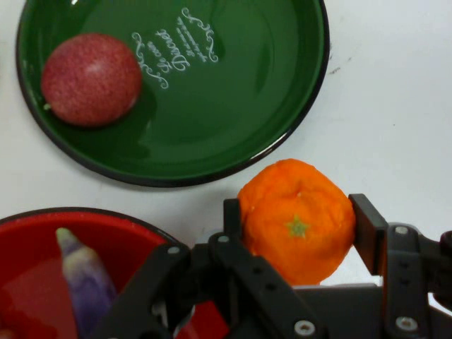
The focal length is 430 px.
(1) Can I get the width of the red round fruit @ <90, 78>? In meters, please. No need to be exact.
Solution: about 0.06 meters
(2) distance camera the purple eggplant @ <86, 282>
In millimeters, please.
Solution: about 253 millimeters
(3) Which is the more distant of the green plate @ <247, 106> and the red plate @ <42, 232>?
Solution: the green plate
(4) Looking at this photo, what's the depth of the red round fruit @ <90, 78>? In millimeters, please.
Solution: about 269 millimeters
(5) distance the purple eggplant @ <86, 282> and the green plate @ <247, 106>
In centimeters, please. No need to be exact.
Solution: about 16 centimeters
